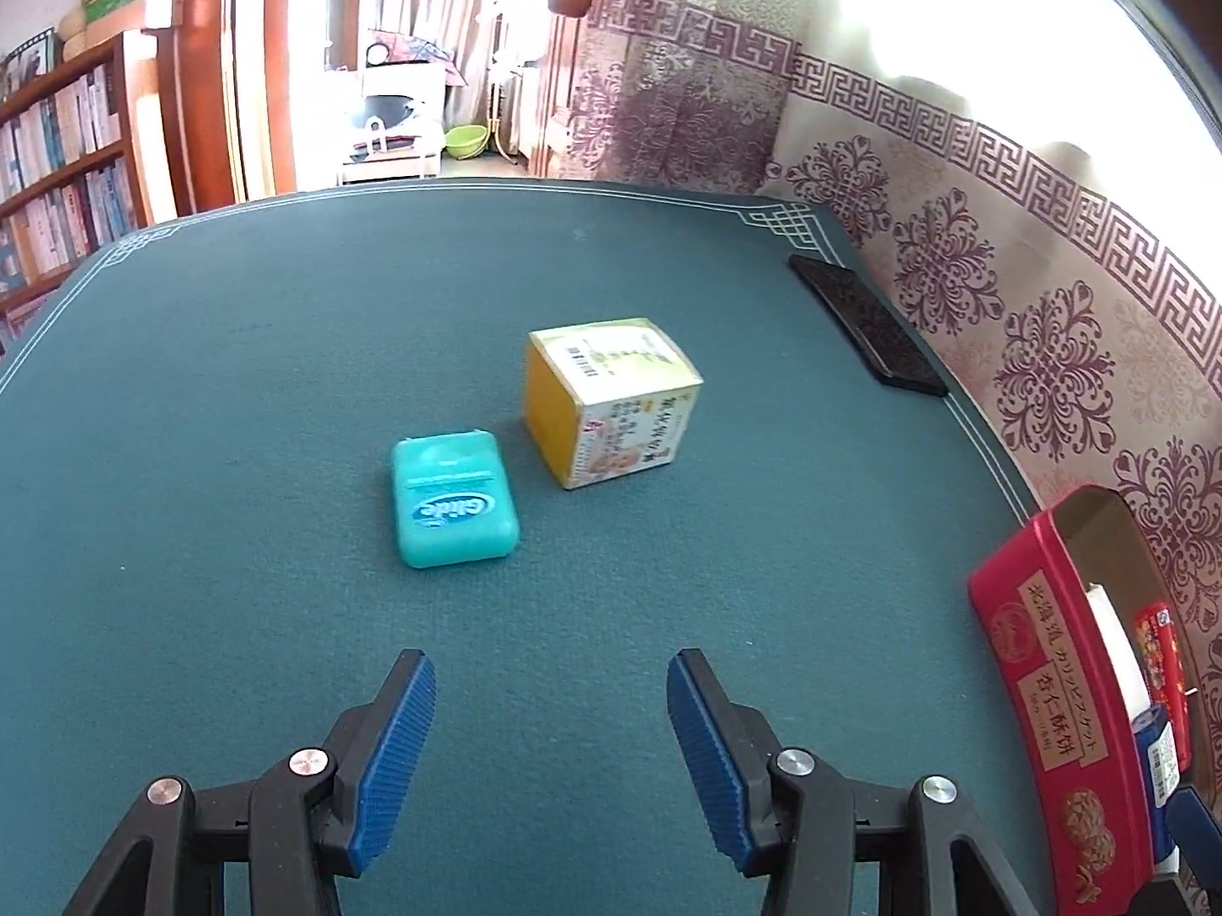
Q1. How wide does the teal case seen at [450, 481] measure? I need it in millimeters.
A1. About 38 millimeters.

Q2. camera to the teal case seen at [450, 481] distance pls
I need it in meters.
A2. 0.173 meters, roughly.

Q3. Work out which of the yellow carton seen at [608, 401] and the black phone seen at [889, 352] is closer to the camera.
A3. The closer one is the yellow carton.

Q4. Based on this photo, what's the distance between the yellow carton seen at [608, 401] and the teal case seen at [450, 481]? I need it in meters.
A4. Roughly 0.059 meters.

